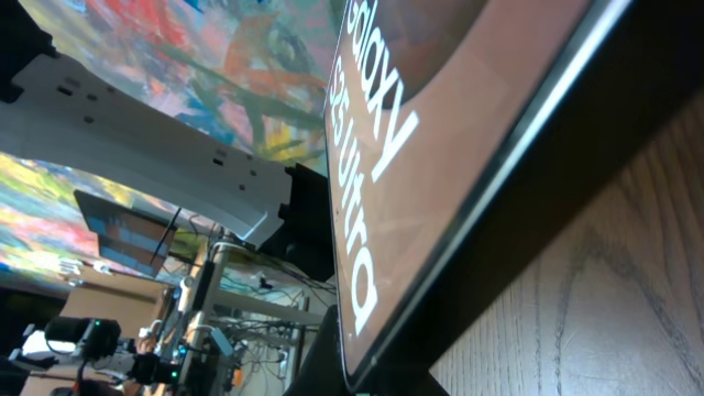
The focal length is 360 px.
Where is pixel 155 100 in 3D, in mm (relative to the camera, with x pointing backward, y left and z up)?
(-1123, 612, 304)

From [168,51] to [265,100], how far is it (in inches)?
11.07

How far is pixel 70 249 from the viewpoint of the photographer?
249.3cm

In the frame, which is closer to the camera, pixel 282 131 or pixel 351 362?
pixel 351 362

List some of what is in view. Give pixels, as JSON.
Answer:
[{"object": "phone", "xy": [462, 99]}]

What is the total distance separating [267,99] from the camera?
3.494ft

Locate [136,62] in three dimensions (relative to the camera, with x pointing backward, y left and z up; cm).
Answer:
(-98.8, 59.2, 37.5)

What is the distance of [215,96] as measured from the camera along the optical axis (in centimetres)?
108.2

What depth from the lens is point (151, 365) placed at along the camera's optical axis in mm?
1149

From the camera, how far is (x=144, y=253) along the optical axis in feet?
5.83

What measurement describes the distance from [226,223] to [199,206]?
0.086 feet

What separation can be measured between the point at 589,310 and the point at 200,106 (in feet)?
3.77

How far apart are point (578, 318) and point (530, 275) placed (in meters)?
0.05

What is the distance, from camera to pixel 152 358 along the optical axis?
3.829 feet

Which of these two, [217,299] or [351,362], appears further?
[217,299]

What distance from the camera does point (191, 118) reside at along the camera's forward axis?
3.881 ft

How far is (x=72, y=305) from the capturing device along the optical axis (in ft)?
10.47

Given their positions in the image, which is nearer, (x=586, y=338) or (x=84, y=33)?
(x=586, y=338)
